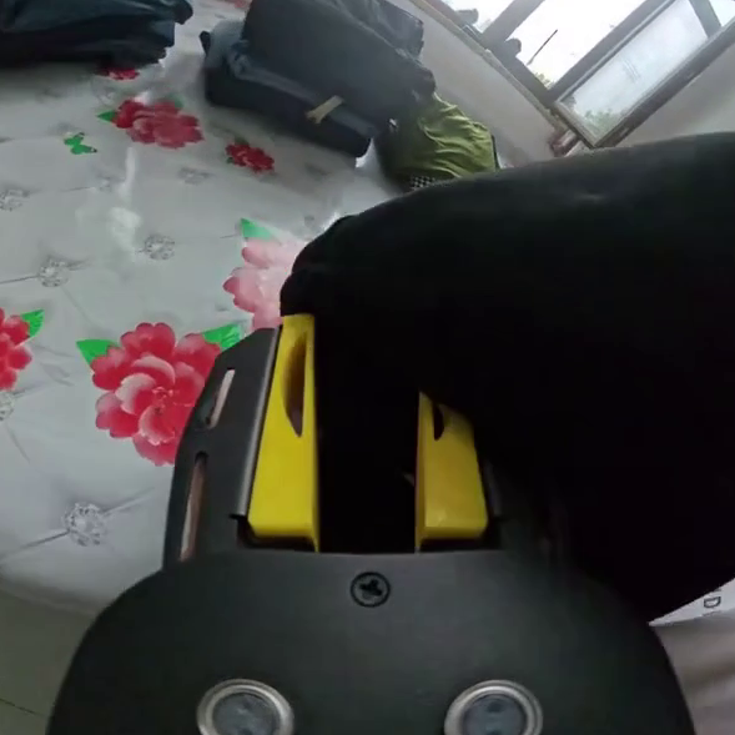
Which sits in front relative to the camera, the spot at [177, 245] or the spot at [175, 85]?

The spot at [177, 245].

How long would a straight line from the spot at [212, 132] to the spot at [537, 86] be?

2114mm.

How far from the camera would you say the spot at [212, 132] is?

454mm.

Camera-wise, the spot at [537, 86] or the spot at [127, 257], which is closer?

The spot at [127, 257].

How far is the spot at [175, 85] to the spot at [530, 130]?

1999mm.

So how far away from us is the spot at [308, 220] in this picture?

493mm.

